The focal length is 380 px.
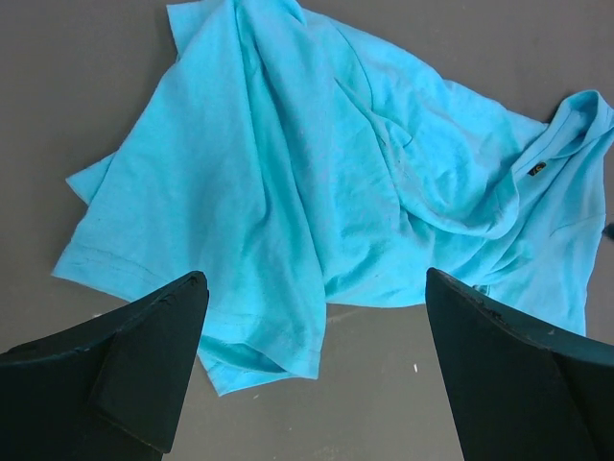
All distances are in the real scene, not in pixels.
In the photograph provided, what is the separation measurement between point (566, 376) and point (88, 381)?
0.291 feet

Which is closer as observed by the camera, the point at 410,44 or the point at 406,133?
the point at 406,133

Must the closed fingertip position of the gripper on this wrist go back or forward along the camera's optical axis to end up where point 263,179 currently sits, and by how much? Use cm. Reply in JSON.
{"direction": "forward", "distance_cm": 6.8}

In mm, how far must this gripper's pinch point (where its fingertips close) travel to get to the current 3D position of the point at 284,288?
81

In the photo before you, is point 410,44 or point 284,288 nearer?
point 284,288

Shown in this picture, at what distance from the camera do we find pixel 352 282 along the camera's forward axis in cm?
25.6

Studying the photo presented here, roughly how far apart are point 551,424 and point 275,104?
194 millimetres

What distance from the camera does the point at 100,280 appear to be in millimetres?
214

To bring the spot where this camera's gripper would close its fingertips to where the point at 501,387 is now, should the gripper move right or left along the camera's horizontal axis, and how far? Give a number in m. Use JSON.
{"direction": "right", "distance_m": 0.044}

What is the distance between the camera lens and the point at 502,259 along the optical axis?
13.06 inches

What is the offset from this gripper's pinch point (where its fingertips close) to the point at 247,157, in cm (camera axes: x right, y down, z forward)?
(-3.7, -6.0, 6.3)

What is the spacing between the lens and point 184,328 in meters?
0.124

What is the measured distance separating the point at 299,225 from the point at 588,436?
175mm

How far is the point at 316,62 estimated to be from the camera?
0.213 m

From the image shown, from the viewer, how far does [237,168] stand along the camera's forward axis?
214mm

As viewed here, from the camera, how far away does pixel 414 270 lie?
26.1 cm

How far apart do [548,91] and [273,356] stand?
0.368m

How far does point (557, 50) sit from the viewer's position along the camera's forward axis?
37.4 centimetres

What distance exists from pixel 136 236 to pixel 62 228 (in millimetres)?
40

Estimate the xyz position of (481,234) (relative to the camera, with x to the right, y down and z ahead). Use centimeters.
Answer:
(13.3, 0.3, 29.3)

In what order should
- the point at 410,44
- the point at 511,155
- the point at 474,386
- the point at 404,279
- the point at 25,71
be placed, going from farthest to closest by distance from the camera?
1. the point at 511,155
2. the point at 410,44
3. the point at 404,279
4. the point at 25,71
5. the point at 474,386

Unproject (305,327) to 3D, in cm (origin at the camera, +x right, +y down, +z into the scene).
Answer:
(-0.4, 6.0, 23.3)

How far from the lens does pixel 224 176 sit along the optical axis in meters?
0.215

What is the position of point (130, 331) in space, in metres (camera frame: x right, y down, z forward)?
(-0.044, 0.024, 0.089)

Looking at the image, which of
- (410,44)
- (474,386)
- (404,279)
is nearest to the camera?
(474,386)

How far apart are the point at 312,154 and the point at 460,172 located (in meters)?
0.151

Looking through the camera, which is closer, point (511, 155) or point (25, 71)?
point (25, 71)
